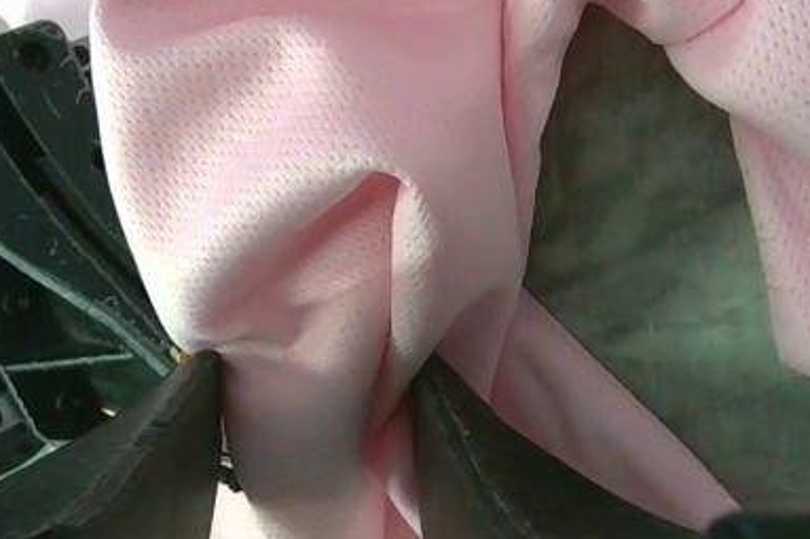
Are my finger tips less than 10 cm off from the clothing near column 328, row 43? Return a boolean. true
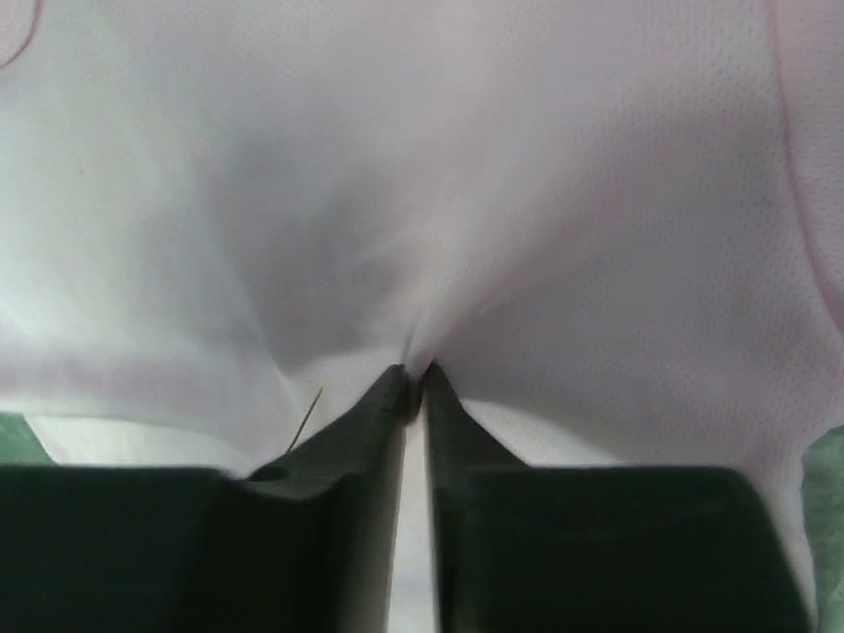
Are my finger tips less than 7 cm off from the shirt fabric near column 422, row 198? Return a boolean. true
